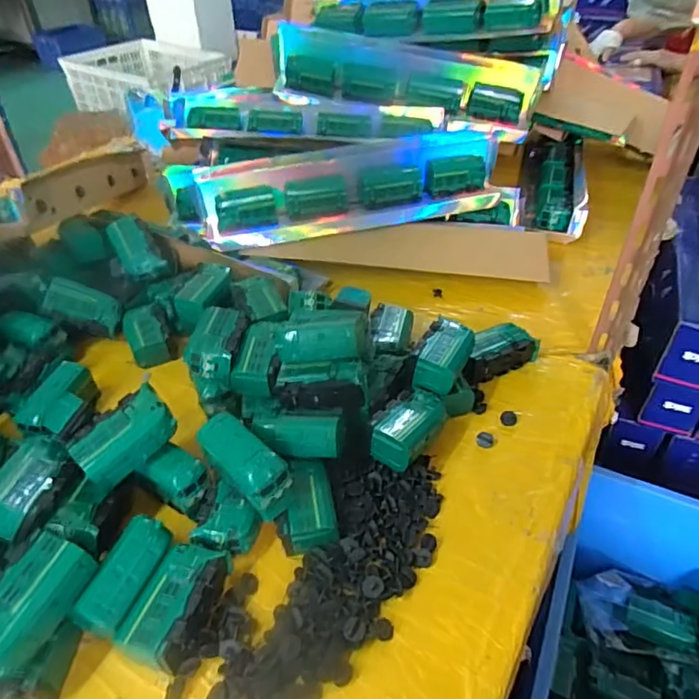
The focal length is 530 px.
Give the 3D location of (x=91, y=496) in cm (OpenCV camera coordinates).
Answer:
(-23.9, 13.6, 49.0)

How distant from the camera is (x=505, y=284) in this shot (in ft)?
2.749

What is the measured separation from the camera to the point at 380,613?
445 mm

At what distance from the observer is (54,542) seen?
1.352ft

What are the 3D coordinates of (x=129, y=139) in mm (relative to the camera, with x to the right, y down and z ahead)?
(-527, -501, 1264)

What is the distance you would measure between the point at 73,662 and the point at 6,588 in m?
0.089

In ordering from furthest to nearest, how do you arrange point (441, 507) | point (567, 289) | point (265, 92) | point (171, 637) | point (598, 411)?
point (265, 92) → point (567, 289) → point (598, 411) → point (441, 507) → point (171, 637)

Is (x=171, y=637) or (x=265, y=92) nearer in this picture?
(x=171, y=637)

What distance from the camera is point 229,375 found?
576 millimetres

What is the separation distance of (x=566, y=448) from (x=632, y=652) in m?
0.386

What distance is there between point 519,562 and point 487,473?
0.097 meters

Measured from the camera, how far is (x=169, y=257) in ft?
2.583

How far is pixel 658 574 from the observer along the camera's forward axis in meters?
0.784

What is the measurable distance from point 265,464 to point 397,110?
29.85 inches

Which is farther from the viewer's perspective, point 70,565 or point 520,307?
point 520,307

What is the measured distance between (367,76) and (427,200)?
299 millimetres

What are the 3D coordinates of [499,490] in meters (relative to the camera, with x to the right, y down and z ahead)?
(0.152, 0.142, 0.534)

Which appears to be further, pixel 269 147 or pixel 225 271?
pixel 269 147

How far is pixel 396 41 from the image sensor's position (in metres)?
0.972

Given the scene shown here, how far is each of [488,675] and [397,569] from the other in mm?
105

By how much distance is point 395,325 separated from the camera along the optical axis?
26.83 inches

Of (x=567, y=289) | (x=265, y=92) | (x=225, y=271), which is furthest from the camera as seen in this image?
(x=265, y=92)

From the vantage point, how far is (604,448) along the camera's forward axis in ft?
2.807
